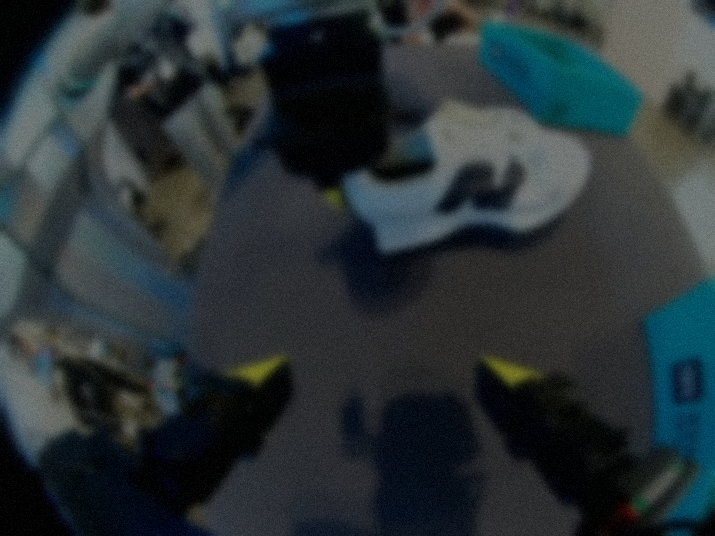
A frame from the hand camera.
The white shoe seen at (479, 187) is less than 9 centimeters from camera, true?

Nope

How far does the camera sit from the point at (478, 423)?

Roughly 20.3 centimeters

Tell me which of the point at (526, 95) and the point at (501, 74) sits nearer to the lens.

The point at (526, 95)

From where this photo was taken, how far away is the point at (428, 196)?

Roughly 21.9 centimeters

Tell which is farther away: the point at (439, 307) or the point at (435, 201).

The point at (439, 307)

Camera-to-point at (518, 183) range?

Roughly 21.2 centimeters

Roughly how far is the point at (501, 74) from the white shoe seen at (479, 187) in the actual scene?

Roughly 51.6 centimeters

